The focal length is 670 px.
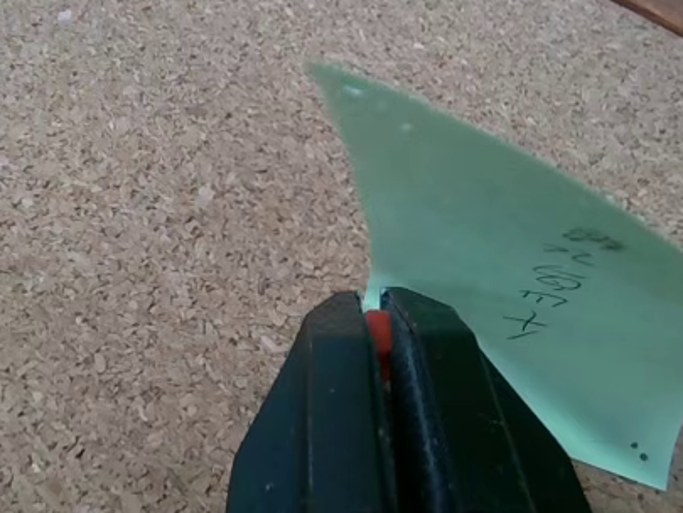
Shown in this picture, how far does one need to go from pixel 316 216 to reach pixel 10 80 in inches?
2.82

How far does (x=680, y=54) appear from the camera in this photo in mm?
152

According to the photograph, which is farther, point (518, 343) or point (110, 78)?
point (110, 78)

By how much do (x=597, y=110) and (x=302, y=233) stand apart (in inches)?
2.73

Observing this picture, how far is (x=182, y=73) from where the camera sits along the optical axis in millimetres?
137

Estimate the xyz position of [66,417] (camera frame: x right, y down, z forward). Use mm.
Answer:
(-41, 24, 97)

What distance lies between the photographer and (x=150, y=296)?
0.109 meters

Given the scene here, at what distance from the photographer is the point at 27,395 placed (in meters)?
0.098

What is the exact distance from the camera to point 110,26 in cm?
14.4

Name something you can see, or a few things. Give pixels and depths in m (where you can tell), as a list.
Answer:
- red pushpin (376,338)
- green note (516,269): 0.098 m

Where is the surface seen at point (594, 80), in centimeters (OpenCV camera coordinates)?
(5.5, -3.8, 14.5)

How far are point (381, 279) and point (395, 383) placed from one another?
0.033 m

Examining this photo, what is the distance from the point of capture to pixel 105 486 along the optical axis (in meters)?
0.092

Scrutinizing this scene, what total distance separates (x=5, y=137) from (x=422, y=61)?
8.7 centimetres

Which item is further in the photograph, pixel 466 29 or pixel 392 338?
pixel 466 29

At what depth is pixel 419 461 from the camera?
69mm

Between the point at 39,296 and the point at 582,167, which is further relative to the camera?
the point at 582,167

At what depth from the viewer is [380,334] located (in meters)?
0.089
